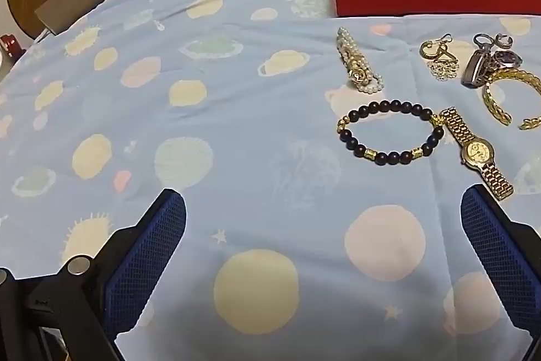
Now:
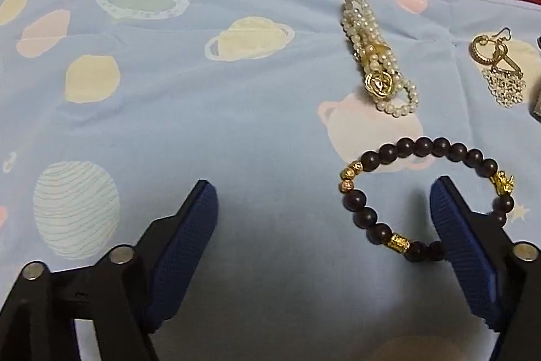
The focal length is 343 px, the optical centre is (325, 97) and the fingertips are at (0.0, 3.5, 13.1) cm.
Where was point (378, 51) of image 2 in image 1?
[356, 59]
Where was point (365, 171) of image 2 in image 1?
[351, 121]
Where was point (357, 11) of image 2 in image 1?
[344, 38]
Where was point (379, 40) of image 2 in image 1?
[357, 52]
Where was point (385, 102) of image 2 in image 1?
[362, 86]
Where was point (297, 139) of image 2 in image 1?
[313, 111]
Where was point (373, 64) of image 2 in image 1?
[353, 66]
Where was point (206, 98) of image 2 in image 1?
[261, 96]
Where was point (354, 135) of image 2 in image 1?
[346, 105]
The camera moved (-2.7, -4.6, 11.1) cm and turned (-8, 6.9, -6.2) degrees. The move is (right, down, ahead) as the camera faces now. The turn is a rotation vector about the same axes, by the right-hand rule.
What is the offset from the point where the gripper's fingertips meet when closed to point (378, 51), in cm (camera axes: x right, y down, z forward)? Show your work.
Match in image 1: (356, 59)
Lens distortion: small
With the camera's turn undone = (356, 59) rotated by (8, -6.9, 6.2) degrees = (322, 11)
Disparity in x = 322 - 378 = -56 px
Pixels from centre = 322 - 325 = -3 px
Depth = (focal length · move right - pixels from centre · move ahead) / disparity = (343 · (-2.7) - (-3) · 11.1) / (-56) = (-926.1 - (-33.3)) / (-56) = -892.8 / (-56) = 15.9 cm
Right of the camera = (x - centre x) · depth / focal length = (378 - 325) · 15.9 / 343 = 2.5 cm
Down from the camera = (y - centre y) · depth / focal length = (51 - 97) · 15.9 / 343 = -2.1 cm
From the fingertips = (right, down, depth) - fingertips = (2.5, -2.1, 15.9) - (0.0, 3.5, 13.1) = (2.5, -5.6, 2.8) cm
Would the fingertips close on that exact spot? no
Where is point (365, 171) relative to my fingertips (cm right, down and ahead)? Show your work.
Match in image 1: (351, 121)
Lens distortion: small
With the camera's turn undone = (351, 121) rotated by (8, -6.9, 6.2) degrees = (310, 73)
Disparity in y = 73 - 171 = -98 px
Pixels from centre = 73 - 97 = -24 px
Depth = (focal length · move down - pixels from centre · move ahead) / disparity = (343 · (-4.6) - (-24) · 11.1) / (-98) = (-1577.8 - (-266.4)) / (-98) = -1311.4 / (-98) = 13.4 cm
Right of the camera = (x - centre x) · depth / focal length = (365 - 325) · 13.4 / 343 = 1.6 cm
Down from the camera = (y - centre y) · depth / focal length = (171 - 97) · 13.4 / 343 = 2.9 cm
From the fingertips = (right, down, depth) - fingertips = (1.6, 2.9, 13.4) - (0.0, 3.5, 13.1) = (1.6, -0.6, 0.3) cm
Would the fingertips close on that exact spot? yes
